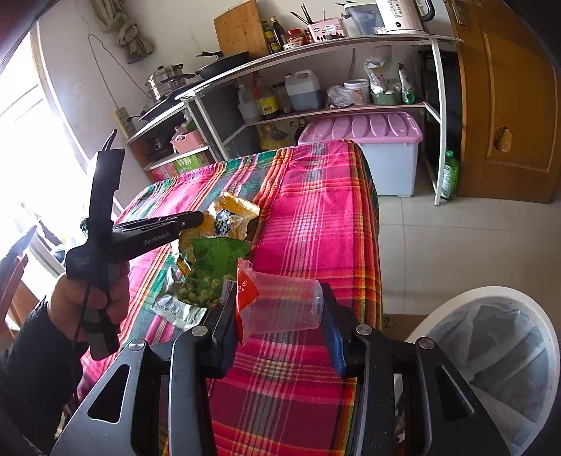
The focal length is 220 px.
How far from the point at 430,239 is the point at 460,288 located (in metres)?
0.239

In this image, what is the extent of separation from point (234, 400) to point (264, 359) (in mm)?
41

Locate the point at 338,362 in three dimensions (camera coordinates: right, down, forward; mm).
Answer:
(22, 48, 69)

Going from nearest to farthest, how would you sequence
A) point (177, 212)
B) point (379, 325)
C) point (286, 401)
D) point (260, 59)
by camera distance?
point (286, 401) < point (379, 325) < point (177, 212) < point (260, 59)

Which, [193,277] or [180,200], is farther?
[180,200]

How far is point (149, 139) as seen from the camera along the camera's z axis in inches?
45.45

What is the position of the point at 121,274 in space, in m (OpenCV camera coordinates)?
(-0.155, 0.038, 0.168)

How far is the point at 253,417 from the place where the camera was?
0.353 feet

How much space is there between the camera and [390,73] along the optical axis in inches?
25.82

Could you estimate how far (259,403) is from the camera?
0.115 m

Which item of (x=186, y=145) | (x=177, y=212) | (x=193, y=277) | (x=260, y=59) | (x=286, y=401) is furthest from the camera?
(x=186, y=145)

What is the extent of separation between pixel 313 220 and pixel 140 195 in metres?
0.520

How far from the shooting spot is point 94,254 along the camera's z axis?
12.7 centimetres

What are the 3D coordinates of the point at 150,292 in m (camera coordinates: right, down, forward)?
(-0.163, 0.072, 0.230)

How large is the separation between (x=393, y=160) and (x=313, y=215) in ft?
2.386

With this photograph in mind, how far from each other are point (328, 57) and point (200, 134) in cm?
78.5

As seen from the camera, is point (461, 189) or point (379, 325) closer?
point (379, 325)

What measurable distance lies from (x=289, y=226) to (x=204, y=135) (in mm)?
910

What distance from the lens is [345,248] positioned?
18.5cm

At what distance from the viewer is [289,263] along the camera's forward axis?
19.5cm

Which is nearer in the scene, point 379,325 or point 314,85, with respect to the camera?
point 379,325

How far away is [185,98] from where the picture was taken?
0.792 metres

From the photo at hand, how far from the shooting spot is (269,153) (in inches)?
14.67
